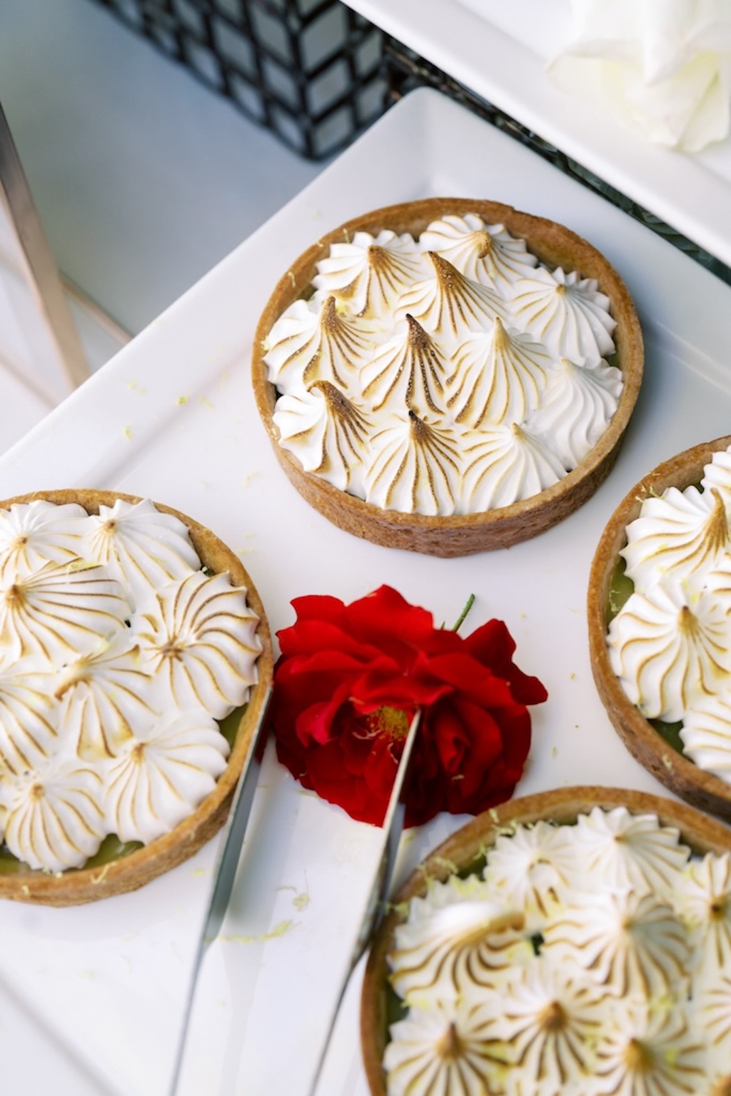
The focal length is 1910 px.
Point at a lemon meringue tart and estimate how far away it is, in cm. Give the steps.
Location: (446, 373)
Edge pixels: (255, 395), (640, 353)
Size in pixels = √((640 − 255)² + (395 − 353)²) = 387 px
Physical size ≈ 9.6 cm
Depth = focal length × physical size ÷ size in pixels = 1910 × 9.6 ÷ 387 = 47.4 cm
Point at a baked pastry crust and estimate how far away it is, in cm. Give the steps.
Location: (489, 520)
Edge pixels: (393, 547), (535, 218)
Size in pixels = √((535 − 393)² + (547 − 218)²) = 358 px
Physical size ≈ 8.9 cm
Depth = focal length × physical size ÷ size in pixels = 1910 × 8.9 ÷ 358 = 47.5 cm
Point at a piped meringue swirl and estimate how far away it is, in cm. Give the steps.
Location: (200, 643)
Edge pixels: (188, 575), (217, 718)
Size in pixels = √((217 − 188)² + (718 − 575)²) = 146 px
Physical size ≈ 3.4 cm
Depth = focal length × physical size ÷ size in pixels = 1910 × 3.4 ÷ 146 = 44.5 cm
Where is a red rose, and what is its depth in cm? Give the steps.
Location: (380, 698)
Edge pixels: (275, 670), (527, 747)
Size in pixels = √((527 − 275)² + (747 − 670)²) = 264 px
Physical size ≈ 6.0 cm
Depth = focal length × physical size ÷ size in pixels = 1910 × 6.0 ÷ 264 = 43.4 cm
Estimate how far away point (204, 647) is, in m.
0.444
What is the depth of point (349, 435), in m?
0.465
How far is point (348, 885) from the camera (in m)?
0.444
